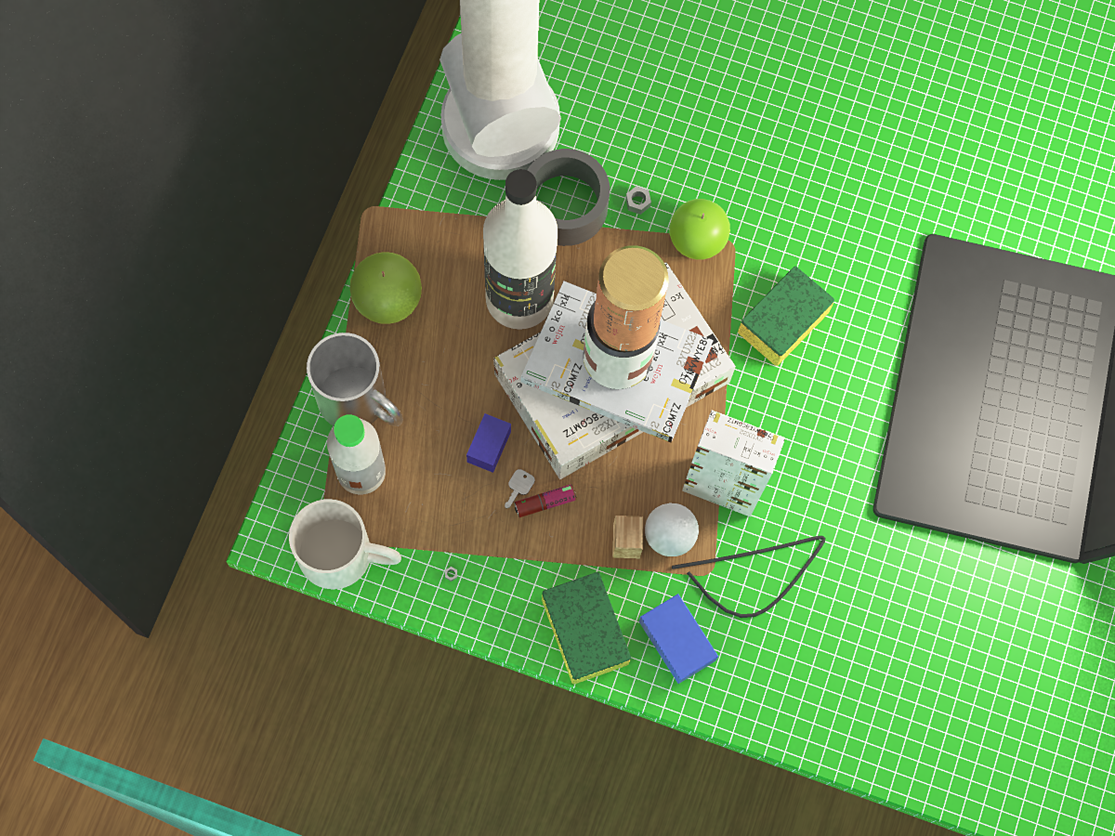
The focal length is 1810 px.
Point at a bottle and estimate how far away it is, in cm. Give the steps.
Position in the image: (519, 254)
Edges: (484, 248), (556, 248)
Span in the image = 556 - 484 = 72 px
Physical span ≈ 7.3 cm
Distance from the camera = focal length · physical span / span in the image = 1810 · 7.3 / 72 = 183.5 cm
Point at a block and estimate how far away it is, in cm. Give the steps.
Position in the image: (489, 442)
Edges: (478, 467), (499, 419)
Span in the image = √((499 - 478)² + (467 - 419)²) = 52 px
Physical span ≈ 5.7 cm
Distance from the camera = focal length · physical span / span in the image = 1810 · 5.7 / 52 = 198.4 cm
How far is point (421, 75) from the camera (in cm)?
311.6
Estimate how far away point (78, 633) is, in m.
2.81
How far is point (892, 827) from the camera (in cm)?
275.5
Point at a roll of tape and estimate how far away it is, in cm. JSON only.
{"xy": [585, 173], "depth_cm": 204.3}
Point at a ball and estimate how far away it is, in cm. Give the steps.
Position in the image: (671, 529)
Edges: (645, 529), (698, 529)
Span in the image = 698 - 645 = 53 px
Physical span ≈ 5.5 cm
Distance from the camera = focal length · physical span / span in the image = 1810 · 5.5 / 53 = 187.8 cm
